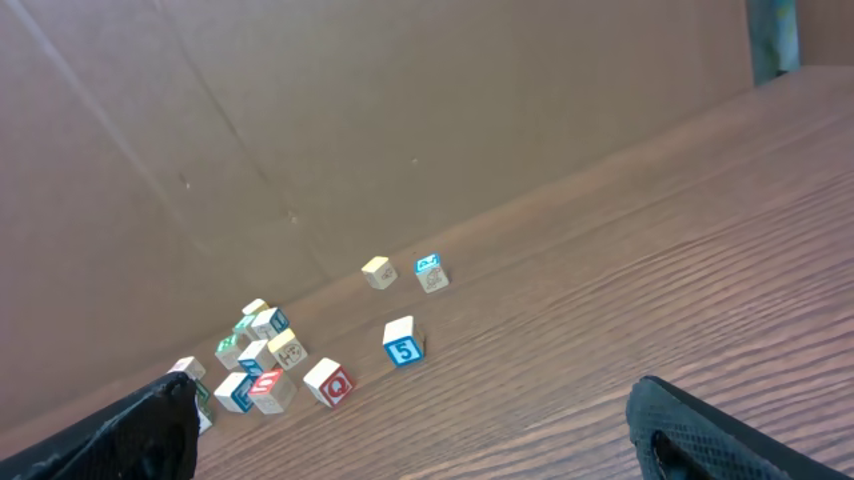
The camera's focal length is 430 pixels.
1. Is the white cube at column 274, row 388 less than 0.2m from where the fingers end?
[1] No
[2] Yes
1
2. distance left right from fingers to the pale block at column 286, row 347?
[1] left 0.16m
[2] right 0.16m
1
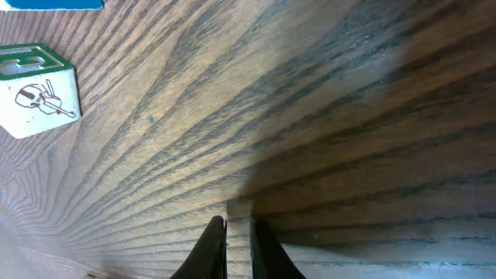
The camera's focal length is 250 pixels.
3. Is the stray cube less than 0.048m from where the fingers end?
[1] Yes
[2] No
2
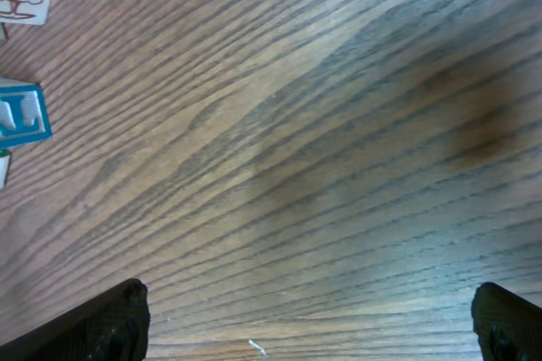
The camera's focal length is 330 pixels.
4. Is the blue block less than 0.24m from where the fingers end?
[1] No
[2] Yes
2
